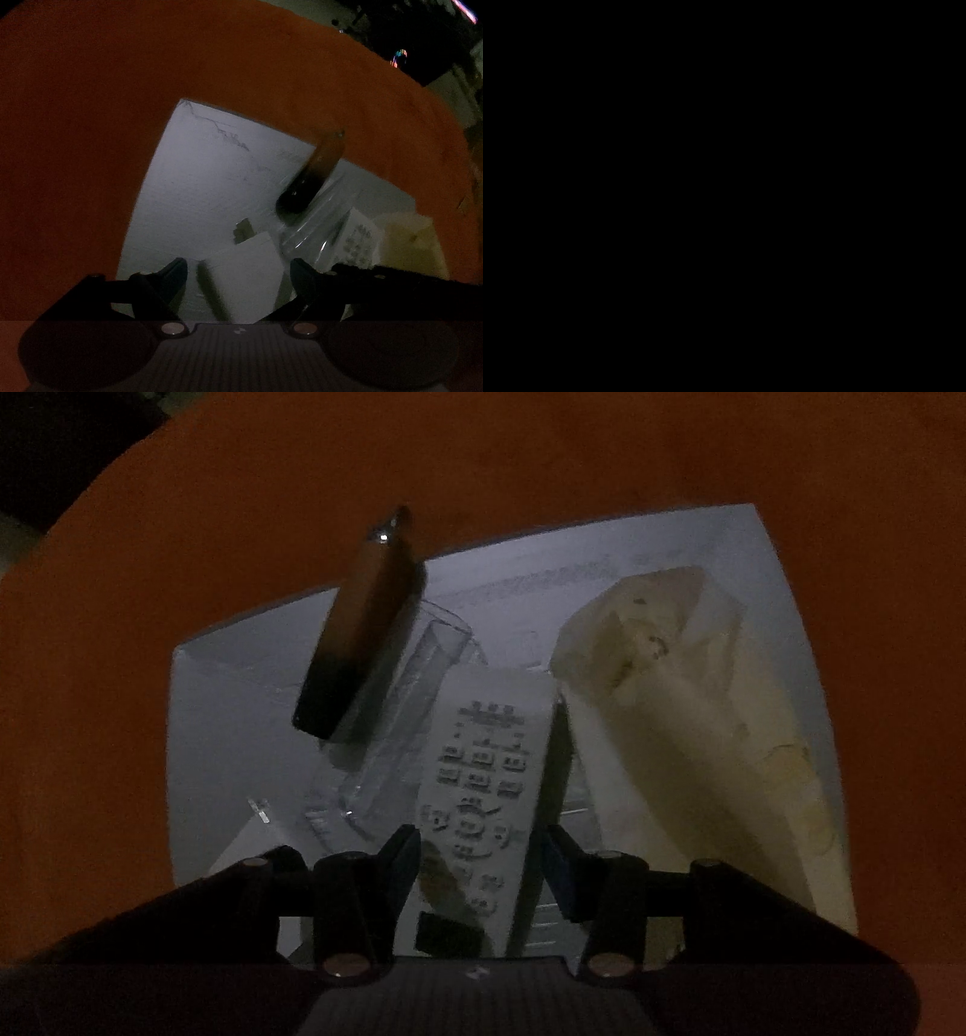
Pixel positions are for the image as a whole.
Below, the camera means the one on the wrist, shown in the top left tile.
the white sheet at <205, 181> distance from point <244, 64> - 19.6 cm
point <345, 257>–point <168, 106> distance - 25.0 cm
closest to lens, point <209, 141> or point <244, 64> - point <209, 141>
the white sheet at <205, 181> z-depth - 19.4 cm
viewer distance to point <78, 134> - 19.3 cm
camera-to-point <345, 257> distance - 20.8 cm
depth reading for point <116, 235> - 18.8 cm
